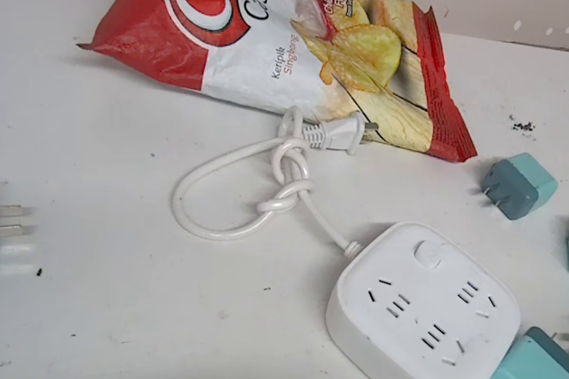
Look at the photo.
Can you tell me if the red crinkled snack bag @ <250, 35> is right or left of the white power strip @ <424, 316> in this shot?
left

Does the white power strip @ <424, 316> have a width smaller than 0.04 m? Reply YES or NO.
NO

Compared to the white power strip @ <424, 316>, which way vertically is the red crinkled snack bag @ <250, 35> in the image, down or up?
up

